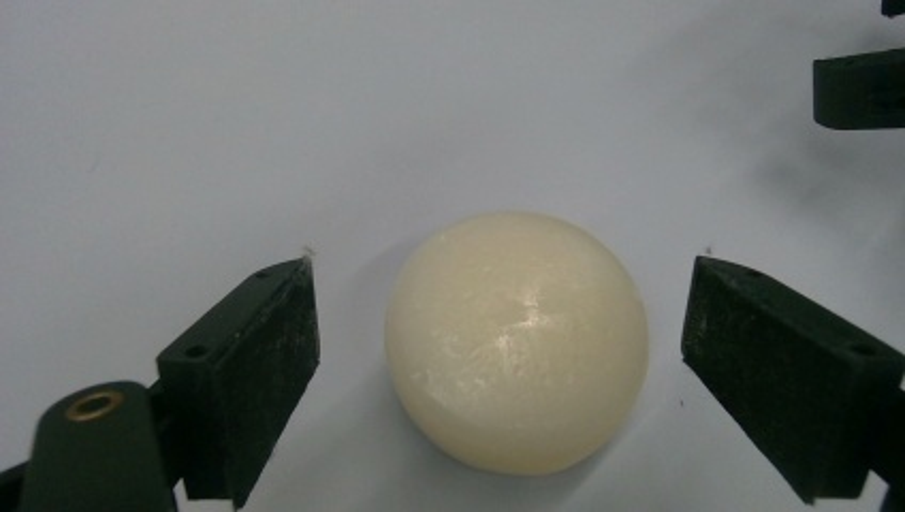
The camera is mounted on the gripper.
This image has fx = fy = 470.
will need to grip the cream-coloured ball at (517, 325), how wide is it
Around 6.3 cm, I'd say.
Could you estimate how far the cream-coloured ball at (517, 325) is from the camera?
Somewhere near 10.9 cm.
